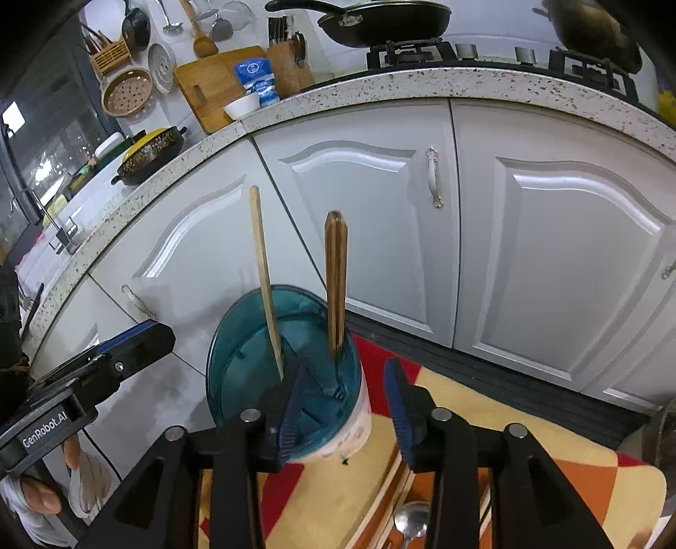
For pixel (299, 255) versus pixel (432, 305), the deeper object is pixel (299, 255).
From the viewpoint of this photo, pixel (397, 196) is 0.435 meters away.
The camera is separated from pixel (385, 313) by 0.792 meters.
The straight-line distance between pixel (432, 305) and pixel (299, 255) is 0.404 meters.
